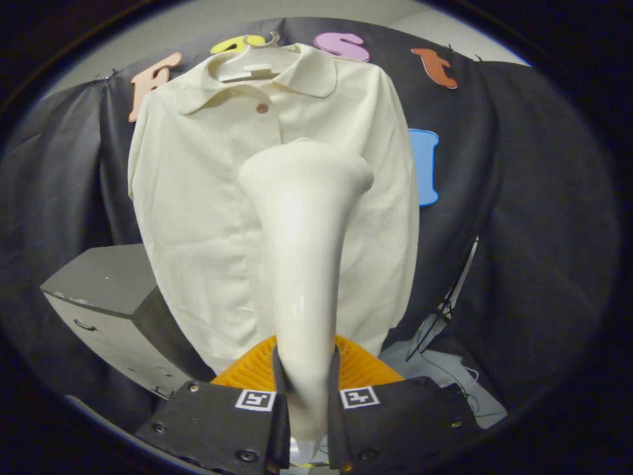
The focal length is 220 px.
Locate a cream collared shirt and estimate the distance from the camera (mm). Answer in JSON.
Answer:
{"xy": [198, 198], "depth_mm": 223}

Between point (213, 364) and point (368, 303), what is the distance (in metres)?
0.306

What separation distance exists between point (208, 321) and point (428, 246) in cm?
72.3

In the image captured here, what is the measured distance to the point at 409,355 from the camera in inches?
40.44

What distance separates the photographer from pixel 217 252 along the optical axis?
0.805 feet

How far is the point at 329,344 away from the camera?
100mm

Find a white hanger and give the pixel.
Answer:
(249, 66)

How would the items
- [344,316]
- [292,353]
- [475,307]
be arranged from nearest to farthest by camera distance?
[292,353] < [344,316] < [475,307]

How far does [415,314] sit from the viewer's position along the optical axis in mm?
928

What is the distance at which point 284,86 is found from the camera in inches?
7.36

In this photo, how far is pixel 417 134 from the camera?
58.0 cm

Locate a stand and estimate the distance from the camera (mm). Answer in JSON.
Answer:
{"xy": [442, 316], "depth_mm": 1053}

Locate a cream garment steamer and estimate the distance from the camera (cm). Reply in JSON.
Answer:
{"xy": [304, 251], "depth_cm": 10.1}

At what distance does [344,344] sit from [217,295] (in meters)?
0.215

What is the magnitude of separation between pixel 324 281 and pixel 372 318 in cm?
24.8

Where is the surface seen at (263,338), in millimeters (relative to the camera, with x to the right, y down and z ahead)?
(-81, 176, 291)

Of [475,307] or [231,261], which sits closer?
[231,261]

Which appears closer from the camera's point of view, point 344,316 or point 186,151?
point 186,151

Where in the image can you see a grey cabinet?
(99, 283)

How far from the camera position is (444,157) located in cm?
61.6

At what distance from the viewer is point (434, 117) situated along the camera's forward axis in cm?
55.5

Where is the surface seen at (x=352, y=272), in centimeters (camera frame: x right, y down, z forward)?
(4.7, 5.2, 27.4)
